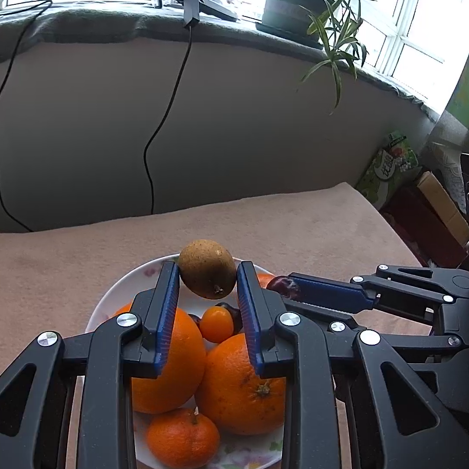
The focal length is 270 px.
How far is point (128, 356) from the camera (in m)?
0.067
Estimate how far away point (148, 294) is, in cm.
9.6
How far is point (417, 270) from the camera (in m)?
0.136
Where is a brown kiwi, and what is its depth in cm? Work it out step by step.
Position in the image: (207, 265)
Opposite edges: (193, 291), (222, 246)
Span in pixels = sqrt((222 - 193)^2 + (291 - 246)^2) = 54 px
Actual span ≈ 2.5 cm
Depth = focal length * actual span / span in pixels = 270 * 2.5 / 54 = 12.5 cm
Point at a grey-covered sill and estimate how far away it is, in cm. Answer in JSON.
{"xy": [96, 23], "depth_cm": 24.2}
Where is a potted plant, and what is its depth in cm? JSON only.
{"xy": [313, 9], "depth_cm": 32.5}
